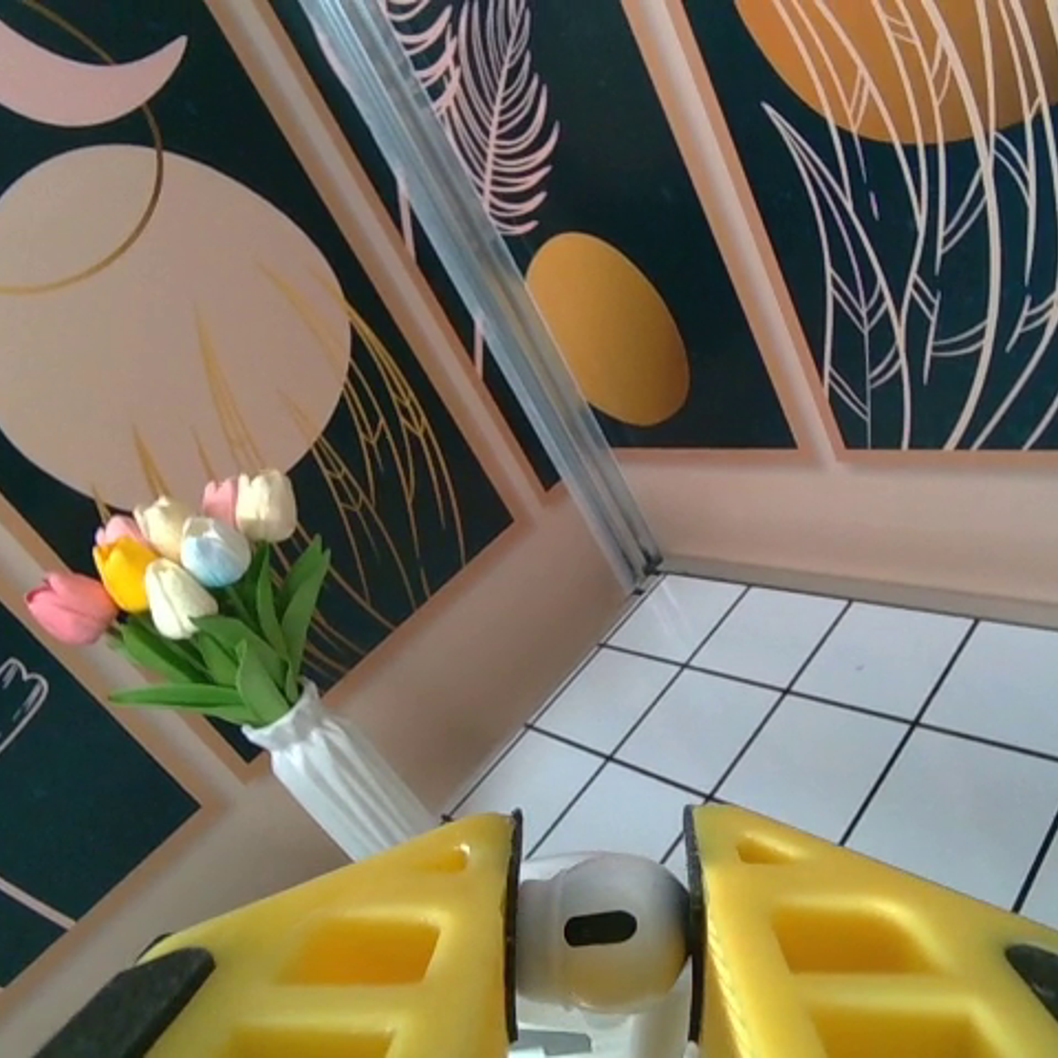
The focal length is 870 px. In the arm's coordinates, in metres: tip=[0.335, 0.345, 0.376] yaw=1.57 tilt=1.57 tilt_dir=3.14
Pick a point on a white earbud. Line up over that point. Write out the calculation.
White earbud: at (598, 922)
Going straight down, the gripper lands at: (605, 859)
Error right in the image ≈ 0.000 m
Error up in the image ≈ -0.009 m
Image right, in the arm's axes = (cos(yaw), sin(yaw)) = (cos(1.57), sin(1.57)) = (0.001, 1.000)
Image up, in the arm's axes = (-sin(yaw), cos(yaw)) = (-1.000, 0.001)
Move = error right × image right + error up × image up = 0.000 × (0.001, 1.000) + (-0.009) × (-1.000, 0.001) = (0.009, 0.000) m
Goal = tip + move = (0.335, 0.345) + (0.009, 0.000) = (0.344, 0.345) m
Distance to move = √(0.009² + 0.000²) = 0.009 m
Lined up already (within 0.02 m)? 0.009 < 0.02, so yes
